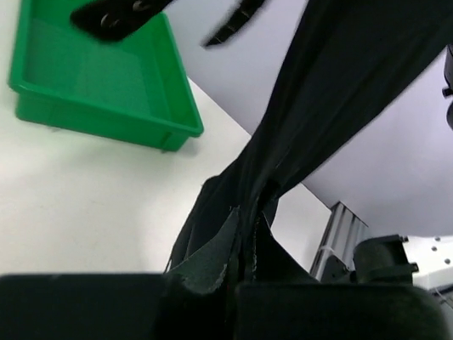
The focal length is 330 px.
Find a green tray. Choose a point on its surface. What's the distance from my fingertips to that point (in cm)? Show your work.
Where the fingertips would meet: pixel (249, 216), depth ≈ 14.9 cm
Green tray: pixel (123, 91), depth ≈ 55.3 cm
Ahead = object depth - fingertip depth = 55.3 - 14.9 = 40.4 cm
Right of the fingertips ≈ -22.7 cm
Down from the fingertips ≈ -16.0 cm
Straight-line distance = sqrt(ahead^2 + right^2 + down^2) = sqrt(40.4^2 + (-22.7)^2 + (-16.0)^2) = 49.0 cm
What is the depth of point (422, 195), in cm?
69.6
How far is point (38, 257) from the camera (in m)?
0.318
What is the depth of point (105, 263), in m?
0.355
